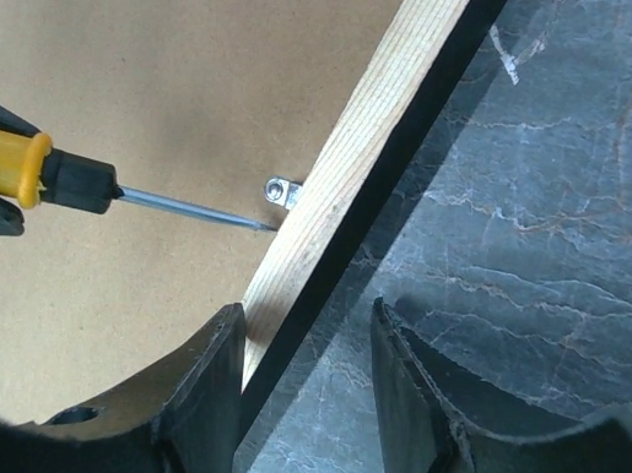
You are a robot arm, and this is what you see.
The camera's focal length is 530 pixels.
From the end effector fingertips to the yellow-handled screwdriver it is 8.3 cm.
